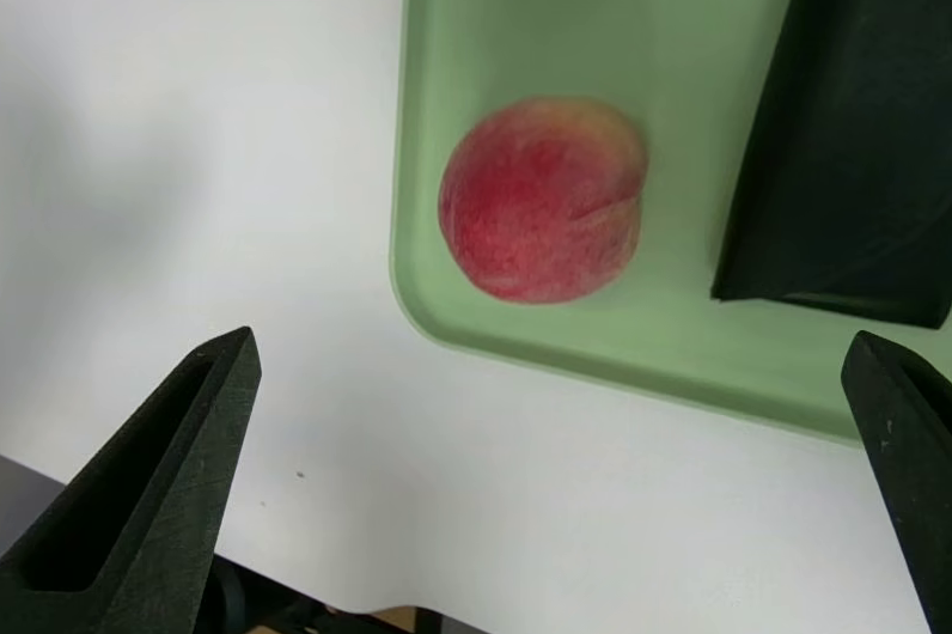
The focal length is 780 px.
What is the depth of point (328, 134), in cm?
35.9
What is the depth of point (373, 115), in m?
0.344
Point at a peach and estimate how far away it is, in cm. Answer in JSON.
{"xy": [547, 163], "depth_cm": 23.8}
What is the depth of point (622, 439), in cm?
32.0
